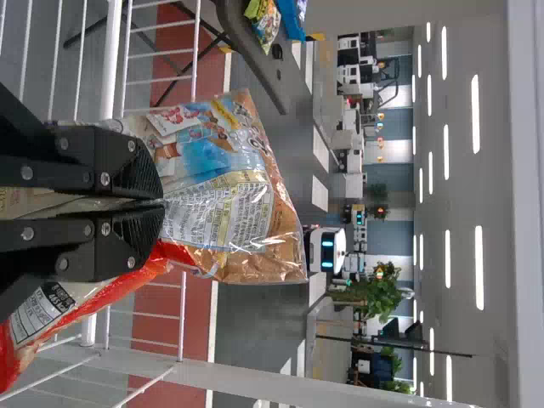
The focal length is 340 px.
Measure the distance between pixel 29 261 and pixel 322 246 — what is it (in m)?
4.175

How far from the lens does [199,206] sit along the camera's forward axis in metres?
0.182

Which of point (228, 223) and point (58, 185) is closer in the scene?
point (58, 185)

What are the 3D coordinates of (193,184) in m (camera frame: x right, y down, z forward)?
(-0.045, -0.010, 0.184)

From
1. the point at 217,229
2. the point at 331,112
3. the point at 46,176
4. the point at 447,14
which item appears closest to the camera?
the point at 46,176

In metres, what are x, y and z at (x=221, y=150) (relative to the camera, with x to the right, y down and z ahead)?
(-0.032, -0.030, 0.196)

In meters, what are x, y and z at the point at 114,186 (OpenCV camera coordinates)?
(-0.060, -0.006, 0.125)

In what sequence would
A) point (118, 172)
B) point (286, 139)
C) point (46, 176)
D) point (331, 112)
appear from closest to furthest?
1. point (46, 176)
2. point (118, 172)
3. point (286, 139)
4. point (331, 112)

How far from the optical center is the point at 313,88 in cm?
565.7

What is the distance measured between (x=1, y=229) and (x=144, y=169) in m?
0.062

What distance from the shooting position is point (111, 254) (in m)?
0.125

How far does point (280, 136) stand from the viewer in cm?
413.1

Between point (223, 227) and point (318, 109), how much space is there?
597.9cm

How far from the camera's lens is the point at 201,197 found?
18.2 centimetres

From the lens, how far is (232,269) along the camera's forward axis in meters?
0.200

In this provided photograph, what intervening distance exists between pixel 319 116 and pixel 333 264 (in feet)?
9.552

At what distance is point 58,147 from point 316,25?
2.357 m

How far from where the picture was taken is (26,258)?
10.3 cm

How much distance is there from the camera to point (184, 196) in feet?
0.591

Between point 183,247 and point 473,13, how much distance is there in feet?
7.616

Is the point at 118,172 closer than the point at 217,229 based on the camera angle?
Yes

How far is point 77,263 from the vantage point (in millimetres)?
112

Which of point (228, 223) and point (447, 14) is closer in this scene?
point (228, 223)
